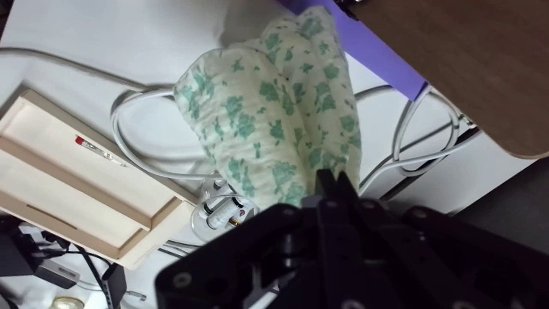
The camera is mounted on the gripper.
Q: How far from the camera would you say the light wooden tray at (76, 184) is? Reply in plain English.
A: Roughly 47.7 cm from the viewpoint.
